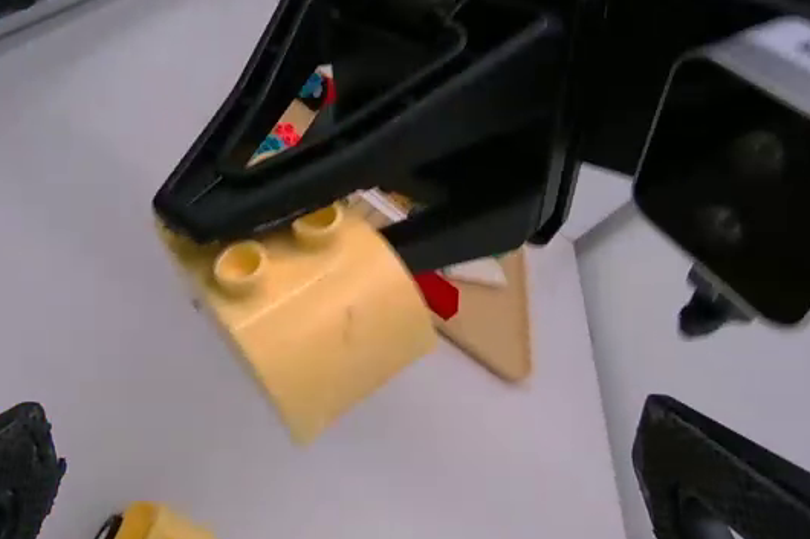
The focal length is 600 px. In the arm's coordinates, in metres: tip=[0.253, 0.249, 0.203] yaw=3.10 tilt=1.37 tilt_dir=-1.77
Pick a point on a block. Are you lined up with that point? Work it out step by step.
Block: at (333, 322)
Spot straight below the gripper: (319, 452)
Gap right in the image ≈ -0.007 m (measured in the arm's xy plane; from this camera angle, the point appears right of the landing spot)
Gap up in the image ≈ 0.016 m
Image right, in the arm's axes = (cos(yaw), sin(yaw)) = (cos(3.10), sin(3.10)) = (-0.999, 0.042)
Image up, in the arm's axes = (-sin(yaw), cos(yaw)) = (-0.042, -0.999)
Move = gap right × image right + gap up × image up = -0.007 × (-0.999, 0.042) + 0.016 × (-0.042, -0.999) = (0.006, -0.016) m
Goal = tip + move = (0.253, 0.249) + (0.006, -0.016) = (0.259, 0.233) m
Distance to move = √(0.006² + (-0.016)²) = 0.017 m
Lined up (within 0.02 m)? 0.017 < 0.02, so yes
